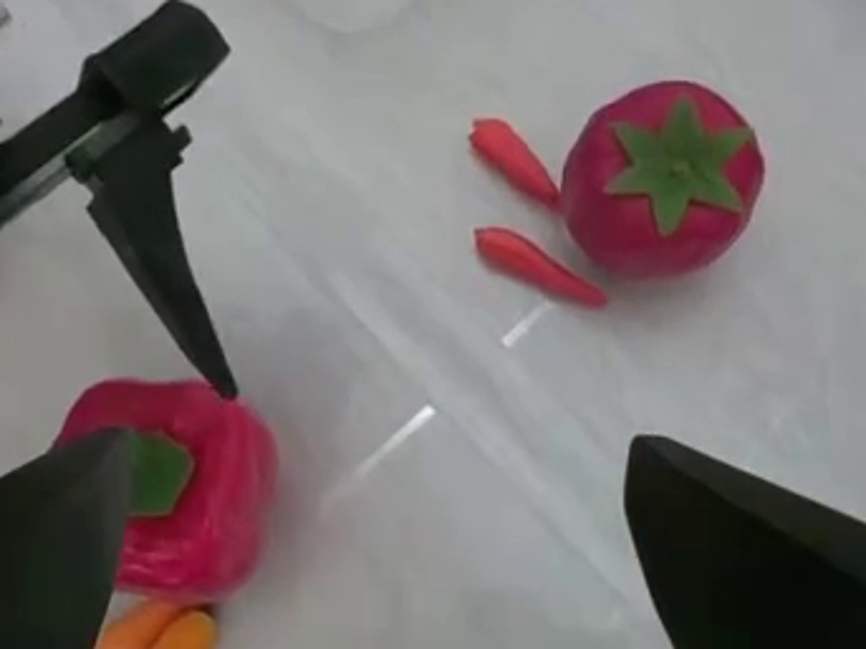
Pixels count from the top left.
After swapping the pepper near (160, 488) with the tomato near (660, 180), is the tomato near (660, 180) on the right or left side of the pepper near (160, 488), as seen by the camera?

left

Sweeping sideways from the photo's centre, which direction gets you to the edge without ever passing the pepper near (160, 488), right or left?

right

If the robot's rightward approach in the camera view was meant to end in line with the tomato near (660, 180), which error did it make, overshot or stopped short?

stopped short

